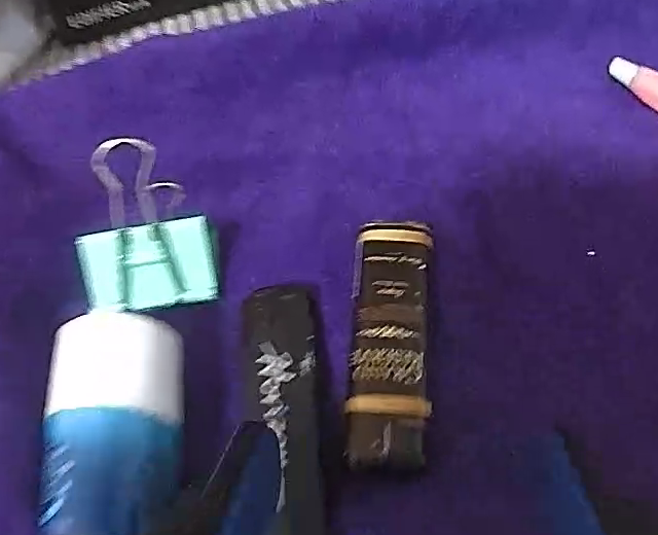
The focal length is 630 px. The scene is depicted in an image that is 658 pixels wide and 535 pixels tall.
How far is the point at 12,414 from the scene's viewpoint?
0.522 feet

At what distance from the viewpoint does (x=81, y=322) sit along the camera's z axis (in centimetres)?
16.0

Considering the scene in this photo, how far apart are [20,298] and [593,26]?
0.252m

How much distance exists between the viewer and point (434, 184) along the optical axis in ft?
0.720

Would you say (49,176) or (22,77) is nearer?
(49,176)

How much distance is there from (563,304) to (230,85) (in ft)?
0.475

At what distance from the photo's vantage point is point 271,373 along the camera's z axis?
17.3 centimetres

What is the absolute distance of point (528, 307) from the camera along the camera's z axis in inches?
7.51

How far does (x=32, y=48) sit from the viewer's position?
0.282m

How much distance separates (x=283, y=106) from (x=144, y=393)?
5.11 inches

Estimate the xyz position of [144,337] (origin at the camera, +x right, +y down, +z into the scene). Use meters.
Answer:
(-0.049, 0.018, 0.160)

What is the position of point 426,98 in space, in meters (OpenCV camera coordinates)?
(0.038, -0.067, 0.242)

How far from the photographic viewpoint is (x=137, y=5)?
282 mm

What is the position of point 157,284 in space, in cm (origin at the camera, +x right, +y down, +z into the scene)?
(-5.4, 0.5, 19.5)

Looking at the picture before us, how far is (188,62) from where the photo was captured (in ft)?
0.741

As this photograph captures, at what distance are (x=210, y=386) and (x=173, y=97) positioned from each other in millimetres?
111

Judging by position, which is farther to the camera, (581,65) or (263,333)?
(581,65)

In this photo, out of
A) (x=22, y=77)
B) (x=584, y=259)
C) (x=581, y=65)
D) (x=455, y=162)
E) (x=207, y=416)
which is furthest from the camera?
(x=22, y=77)

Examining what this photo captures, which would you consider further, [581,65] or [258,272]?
[581,65]

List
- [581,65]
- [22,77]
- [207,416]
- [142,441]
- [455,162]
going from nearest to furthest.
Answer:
[142,441], [207,416], [455,162], [581,65], [22,77]

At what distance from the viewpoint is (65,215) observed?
215 mm

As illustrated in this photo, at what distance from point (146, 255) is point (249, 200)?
45mm

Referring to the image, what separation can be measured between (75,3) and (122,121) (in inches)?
3.76
